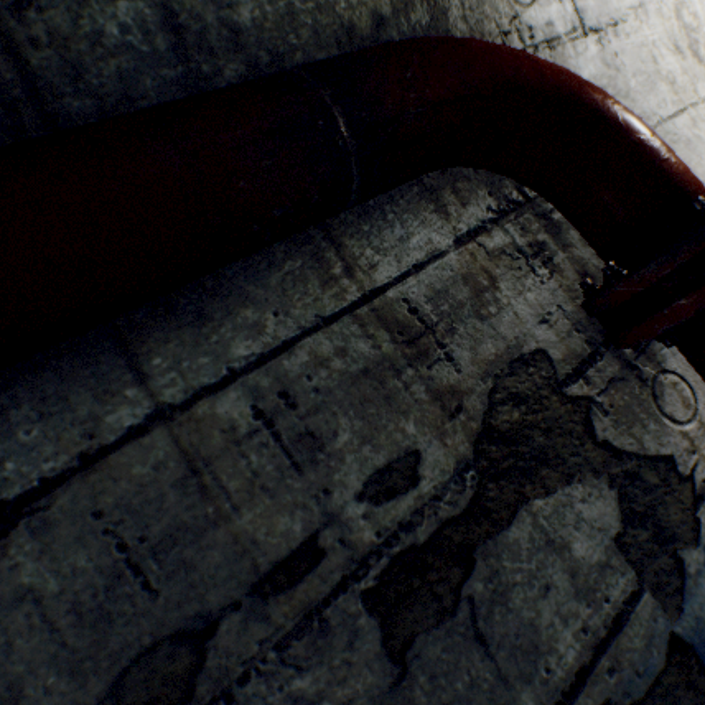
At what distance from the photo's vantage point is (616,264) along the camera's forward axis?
884 mm

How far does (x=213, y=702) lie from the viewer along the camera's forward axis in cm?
72

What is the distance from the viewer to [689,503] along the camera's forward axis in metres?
0.96

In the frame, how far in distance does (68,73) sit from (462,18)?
783mm

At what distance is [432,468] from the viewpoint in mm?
871

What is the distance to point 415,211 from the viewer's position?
0.99 metres

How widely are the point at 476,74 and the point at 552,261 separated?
0.44m

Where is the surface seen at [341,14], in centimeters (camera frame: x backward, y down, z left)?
(-92, -63, 2)

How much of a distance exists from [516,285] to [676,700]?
0.73 meters

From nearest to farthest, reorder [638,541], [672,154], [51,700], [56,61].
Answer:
[51,700] → [56,61] → [672,154] → [638,541]

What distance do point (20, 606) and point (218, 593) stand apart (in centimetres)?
21

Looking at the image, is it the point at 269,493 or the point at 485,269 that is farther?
the point at 485,269

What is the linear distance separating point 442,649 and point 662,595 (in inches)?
16.2

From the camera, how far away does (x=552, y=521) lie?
89cm

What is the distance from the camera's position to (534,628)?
83 centimetres

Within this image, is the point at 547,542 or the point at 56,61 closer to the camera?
the point at 56,61

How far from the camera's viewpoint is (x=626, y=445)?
0.97m

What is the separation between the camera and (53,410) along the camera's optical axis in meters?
0.75

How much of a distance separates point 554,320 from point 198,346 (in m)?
0.67

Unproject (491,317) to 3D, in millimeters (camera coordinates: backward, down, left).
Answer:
(-984, -70, -271)

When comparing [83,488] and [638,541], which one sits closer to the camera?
[83,488]

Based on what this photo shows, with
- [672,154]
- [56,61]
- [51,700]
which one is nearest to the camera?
[51,700]

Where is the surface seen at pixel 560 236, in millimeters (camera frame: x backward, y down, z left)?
(-1092, -257, -462)
